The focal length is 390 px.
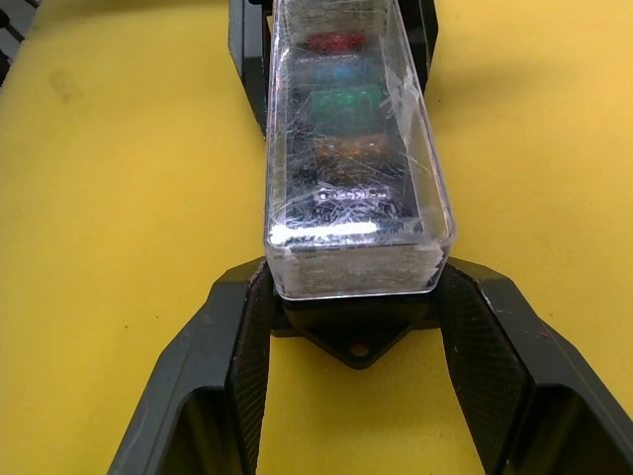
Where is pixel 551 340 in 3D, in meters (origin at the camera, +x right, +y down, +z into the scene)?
(0.038, 0.017, 0.062)

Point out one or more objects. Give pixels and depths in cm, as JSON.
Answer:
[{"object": "small fuses", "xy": [341, 99], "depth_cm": 10.3}]

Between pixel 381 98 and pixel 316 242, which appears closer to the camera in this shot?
pixel 316 242

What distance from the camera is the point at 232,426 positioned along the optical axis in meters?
0.061

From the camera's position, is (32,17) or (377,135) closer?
(377,135)

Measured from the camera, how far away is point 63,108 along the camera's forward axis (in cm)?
17.7

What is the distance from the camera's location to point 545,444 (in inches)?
2.37

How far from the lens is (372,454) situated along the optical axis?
88 mm

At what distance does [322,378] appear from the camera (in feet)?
0.330

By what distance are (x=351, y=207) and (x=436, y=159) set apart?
23 millimetres

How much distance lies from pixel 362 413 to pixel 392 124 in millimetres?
72

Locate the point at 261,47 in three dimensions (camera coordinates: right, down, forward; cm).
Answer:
(-2.0, -6.8, 13.7)

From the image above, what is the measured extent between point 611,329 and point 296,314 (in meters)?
0.088

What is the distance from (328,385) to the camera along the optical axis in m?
0.099

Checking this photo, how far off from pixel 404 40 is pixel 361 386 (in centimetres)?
9.7

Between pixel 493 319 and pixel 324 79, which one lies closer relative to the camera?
pixel 493 319

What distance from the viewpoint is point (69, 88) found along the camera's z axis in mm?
184

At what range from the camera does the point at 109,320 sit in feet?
0.385
